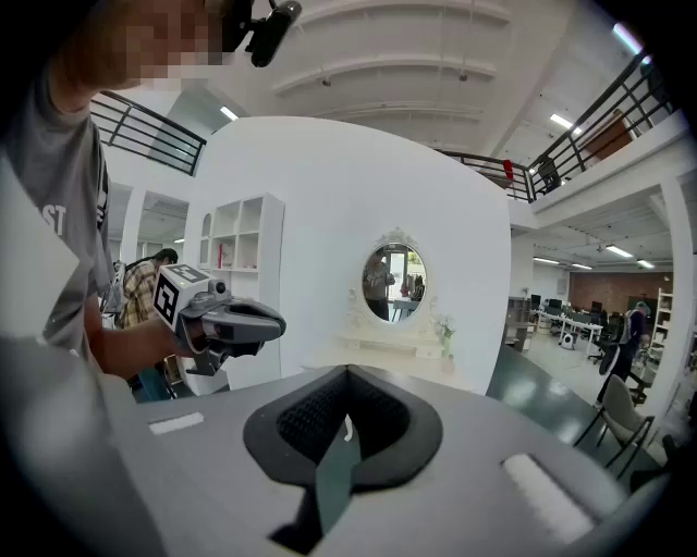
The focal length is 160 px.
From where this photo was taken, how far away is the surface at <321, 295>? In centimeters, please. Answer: Somewhere near 130.5 cm.
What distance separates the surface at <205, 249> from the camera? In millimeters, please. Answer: The depth is 1406 mm.
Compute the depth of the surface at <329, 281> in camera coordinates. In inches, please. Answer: Looks like 50.6 in.
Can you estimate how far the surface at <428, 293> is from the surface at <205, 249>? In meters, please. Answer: Close to 2.148 m.
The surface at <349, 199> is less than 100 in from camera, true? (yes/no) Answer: yes
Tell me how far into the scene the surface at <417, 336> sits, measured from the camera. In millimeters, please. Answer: It's about 1101 mm away.
